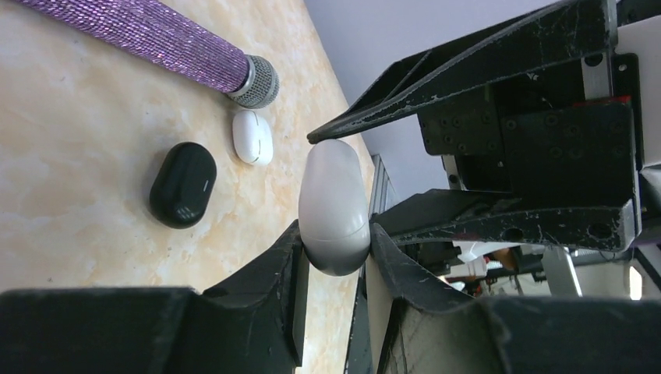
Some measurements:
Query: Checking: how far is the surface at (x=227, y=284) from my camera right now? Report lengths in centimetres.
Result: The z-distance from the camera to the surface at (x=227, y=284) is 8.3 centimetres.
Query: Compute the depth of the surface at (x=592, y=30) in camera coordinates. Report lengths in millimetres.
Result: The depth of the surface at (x=592, y=30) is 118 millimetres.
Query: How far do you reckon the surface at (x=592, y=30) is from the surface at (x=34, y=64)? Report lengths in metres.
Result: The surface at (x=34, y=64) lies at a distance from the surface at (x=592, y=30) of about 0.259 metres.
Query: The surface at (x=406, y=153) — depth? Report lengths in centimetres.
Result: The distance from the camera to the surface at (x=406, y=153) is 83.6 centimetres.
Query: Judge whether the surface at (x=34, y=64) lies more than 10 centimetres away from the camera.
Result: yes
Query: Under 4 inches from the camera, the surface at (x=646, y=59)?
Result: no
